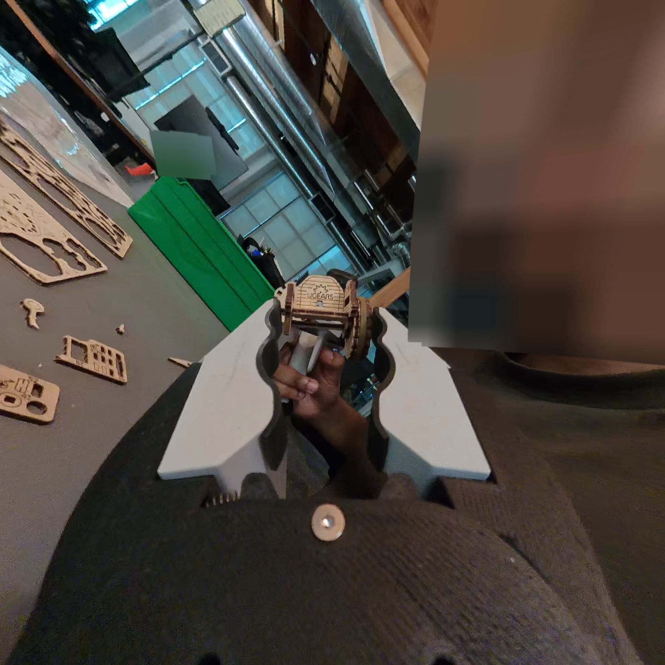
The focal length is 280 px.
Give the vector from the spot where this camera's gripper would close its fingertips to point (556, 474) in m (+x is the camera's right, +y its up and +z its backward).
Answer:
(0.157, -0.114, -0.043)

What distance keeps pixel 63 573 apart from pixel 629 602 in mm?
233

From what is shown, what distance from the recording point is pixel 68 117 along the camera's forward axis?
513 millimetres

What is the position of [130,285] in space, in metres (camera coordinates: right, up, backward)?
(-0.196, 0.045, -0.271)

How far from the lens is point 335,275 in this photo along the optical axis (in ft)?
1.224

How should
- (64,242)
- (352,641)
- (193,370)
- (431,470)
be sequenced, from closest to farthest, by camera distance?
(352,641), (431,470), (193,370), (64,242)

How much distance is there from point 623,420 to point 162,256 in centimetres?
56.0

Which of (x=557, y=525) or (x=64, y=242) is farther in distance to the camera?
(x=64, y=242)

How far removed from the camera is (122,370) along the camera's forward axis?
0.176 metres

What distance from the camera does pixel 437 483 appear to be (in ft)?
0.207

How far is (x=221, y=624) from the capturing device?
0.129 feet

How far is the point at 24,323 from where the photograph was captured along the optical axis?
141mm

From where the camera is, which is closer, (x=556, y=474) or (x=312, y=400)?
(x=556, y=474)

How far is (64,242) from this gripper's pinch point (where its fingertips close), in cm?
22.5

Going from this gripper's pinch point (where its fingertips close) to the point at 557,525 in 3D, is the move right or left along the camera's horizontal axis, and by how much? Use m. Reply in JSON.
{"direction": "right", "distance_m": 0.043}

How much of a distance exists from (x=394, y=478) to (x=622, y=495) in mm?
212

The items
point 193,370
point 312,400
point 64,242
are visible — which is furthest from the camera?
point 312,400

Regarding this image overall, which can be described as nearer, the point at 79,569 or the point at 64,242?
the point at 79,569

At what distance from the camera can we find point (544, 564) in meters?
0.048

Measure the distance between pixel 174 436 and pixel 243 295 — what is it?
418 mm

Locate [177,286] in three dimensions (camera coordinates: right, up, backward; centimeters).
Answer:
(-22.1, 6.6, -39.7)

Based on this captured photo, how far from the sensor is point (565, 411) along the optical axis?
0.733ft

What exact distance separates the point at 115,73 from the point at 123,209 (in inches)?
116.99

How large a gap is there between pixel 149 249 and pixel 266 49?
5.308m

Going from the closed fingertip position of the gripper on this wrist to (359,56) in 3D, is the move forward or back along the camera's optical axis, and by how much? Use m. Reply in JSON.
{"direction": "forward", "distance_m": 2.216}

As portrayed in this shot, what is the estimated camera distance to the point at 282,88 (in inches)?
167.67

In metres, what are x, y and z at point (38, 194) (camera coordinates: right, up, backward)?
(-0.253, 0.119, -0.240)
